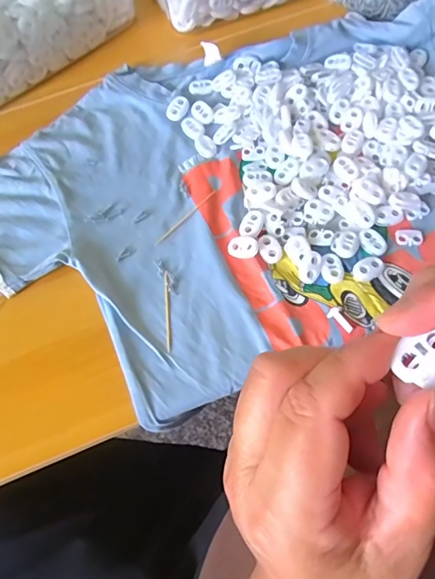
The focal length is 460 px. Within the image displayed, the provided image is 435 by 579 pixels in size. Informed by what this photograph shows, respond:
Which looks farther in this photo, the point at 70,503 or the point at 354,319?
the point at 70,503

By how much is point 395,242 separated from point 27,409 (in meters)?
0.274

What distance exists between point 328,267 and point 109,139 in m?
0.209

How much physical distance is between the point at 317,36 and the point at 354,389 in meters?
0.356

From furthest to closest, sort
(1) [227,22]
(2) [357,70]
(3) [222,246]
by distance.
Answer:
(1) [227,22] > (2) [357,70] > (3) [222,246]

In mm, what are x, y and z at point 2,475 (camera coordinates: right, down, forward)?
(-130, 112, 275)

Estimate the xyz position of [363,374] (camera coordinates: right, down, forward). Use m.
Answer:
(0.046, 0.027, 0.142)

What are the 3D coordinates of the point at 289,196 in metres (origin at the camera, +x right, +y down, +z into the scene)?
(0.053, -0.069, 0.335)

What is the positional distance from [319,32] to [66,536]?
17.67 inches

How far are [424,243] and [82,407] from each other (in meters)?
0.259

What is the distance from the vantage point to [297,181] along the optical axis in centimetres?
33.5

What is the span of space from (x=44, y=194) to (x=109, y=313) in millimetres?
120

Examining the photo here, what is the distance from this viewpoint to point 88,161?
1.217 ft

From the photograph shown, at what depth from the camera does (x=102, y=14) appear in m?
0.409

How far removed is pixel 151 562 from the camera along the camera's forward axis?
320 mm

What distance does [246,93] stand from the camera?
37.5cm

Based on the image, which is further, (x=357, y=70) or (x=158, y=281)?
(x=357, y=70)

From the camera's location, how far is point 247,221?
330 millimetres

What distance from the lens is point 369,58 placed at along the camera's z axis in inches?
15.15

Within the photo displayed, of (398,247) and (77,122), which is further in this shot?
(77,122)

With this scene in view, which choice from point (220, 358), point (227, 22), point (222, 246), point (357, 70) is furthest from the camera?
point (227, 22)

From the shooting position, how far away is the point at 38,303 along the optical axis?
1.061 feet

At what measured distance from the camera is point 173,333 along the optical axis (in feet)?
1.002
